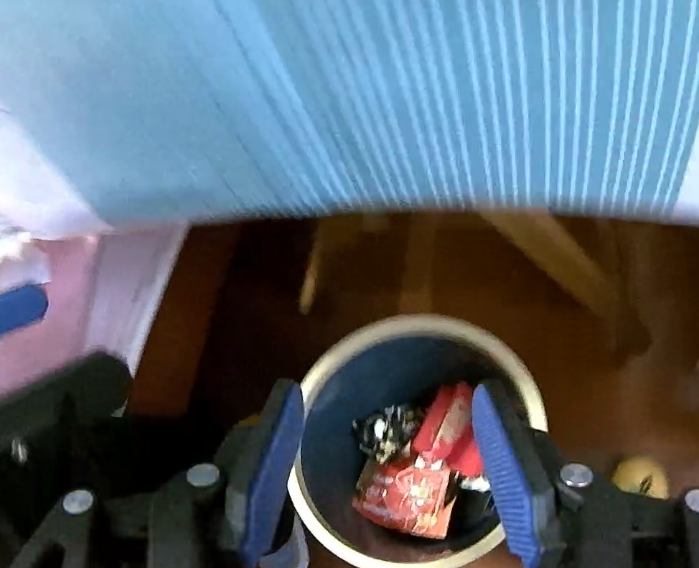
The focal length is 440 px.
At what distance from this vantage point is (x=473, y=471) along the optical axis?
16.68 inches

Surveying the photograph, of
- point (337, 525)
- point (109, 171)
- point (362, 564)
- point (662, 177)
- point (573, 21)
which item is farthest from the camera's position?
point (337, 525)

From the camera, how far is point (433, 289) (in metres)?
0.704

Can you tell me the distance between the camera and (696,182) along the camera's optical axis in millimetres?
87

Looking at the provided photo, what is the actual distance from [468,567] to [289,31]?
2.013ft

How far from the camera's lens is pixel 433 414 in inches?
18.91

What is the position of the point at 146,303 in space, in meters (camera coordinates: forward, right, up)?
(0.512, -0.256, -0.025)

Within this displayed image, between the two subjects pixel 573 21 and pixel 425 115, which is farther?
pixel 425 115

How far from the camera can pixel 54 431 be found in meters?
0.082

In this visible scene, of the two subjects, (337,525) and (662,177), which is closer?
(662,177)

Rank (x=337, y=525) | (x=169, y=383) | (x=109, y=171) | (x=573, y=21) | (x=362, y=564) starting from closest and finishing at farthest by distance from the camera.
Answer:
(x=573, y=21) < (x=109, y=171) < (x=362, y=564) < (x=337, y=525) < (x=169, y=383)

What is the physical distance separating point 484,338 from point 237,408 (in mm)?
504

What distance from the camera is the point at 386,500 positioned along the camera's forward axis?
45.5cm

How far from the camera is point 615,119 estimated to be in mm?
82

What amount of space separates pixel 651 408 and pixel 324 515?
45.4 cm

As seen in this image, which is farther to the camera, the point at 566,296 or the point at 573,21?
the point at 566,296

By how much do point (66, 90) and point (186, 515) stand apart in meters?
0.125

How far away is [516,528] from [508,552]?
0.533 metres

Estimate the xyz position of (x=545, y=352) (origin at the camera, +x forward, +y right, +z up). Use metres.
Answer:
(0.586, 0.282, -0.101)

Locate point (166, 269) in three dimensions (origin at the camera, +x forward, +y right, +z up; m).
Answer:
(0.543, -0.242, 0.018)

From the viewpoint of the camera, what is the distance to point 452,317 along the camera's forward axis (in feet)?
2.199

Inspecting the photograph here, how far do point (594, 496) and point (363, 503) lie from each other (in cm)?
45.1

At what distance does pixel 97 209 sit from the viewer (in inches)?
6.69
